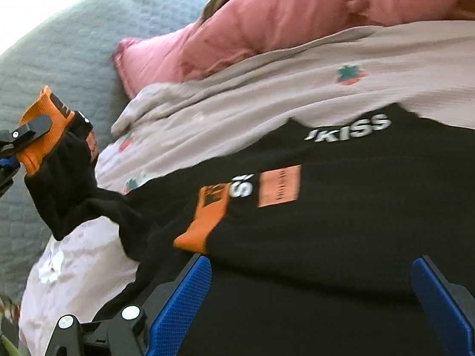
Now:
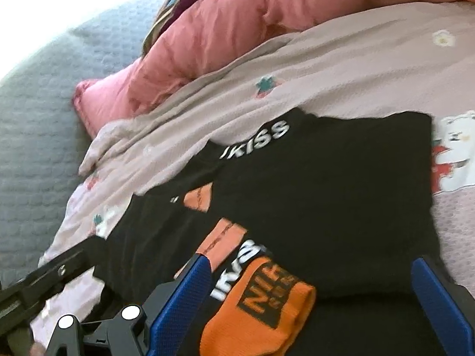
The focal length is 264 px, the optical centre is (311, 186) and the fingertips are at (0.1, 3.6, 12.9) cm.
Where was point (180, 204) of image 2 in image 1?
[254, 183]
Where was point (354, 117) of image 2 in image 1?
[456, 125]
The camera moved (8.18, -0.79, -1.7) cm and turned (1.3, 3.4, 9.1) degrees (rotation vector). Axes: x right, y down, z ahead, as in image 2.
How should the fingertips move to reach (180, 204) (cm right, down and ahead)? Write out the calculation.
Match in image 1: (254, 183)
Lens distortion: too large to triangulate
Depth ≈ 27.4 cm
Right of the camera ≈ -15.0 cm
Down from the camera ≈ 2.0 cm
Offset = (right, down, depth) - fingertips = (-15.0, 2.0, 27.4) - (0.1, 3.6, 12.9) = (-15.1, -1.6, 14.5) cm
Would closing now pinch that exact spot? no
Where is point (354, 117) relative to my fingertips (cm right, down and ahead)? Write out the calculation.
Match in image 1: (456, 125)
Lens distortion: too large to triangulate
Depth ≈ 27.1 cm
Right of the camera ≈ 4.6 cm
Down from the camera ≈ -7.4 cm
Offset = (right, down, depth) - fingertips = (4.6, -7.4, 27.1) - (0.1, 3.6, 12.9) = (4.5, -11.0, 14.2) cm
Would closing now pinch that exact spot? no
